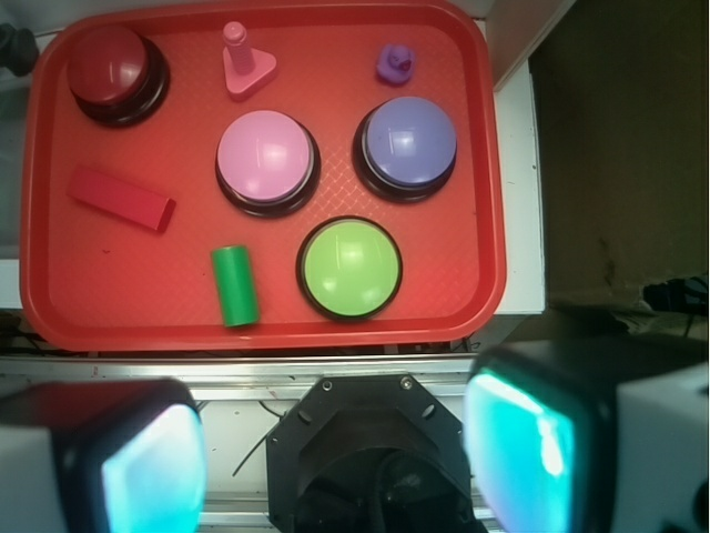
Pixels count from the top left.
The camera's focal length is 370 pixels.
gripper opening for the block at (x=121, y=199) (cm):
2.9
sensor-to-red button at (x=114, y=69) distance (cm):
28.0
